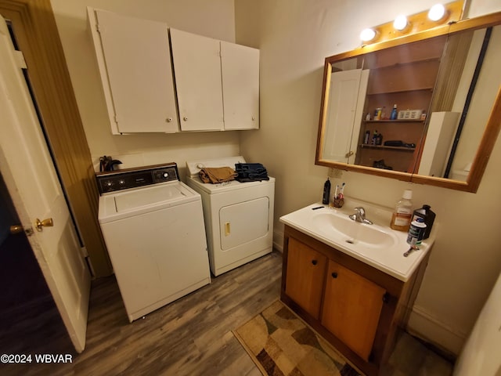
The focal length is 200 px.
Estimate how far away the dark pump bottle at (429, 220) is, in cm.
118.2
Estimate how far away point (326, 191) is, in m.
1.701
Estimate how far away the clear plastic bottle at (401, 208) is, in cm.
127.2
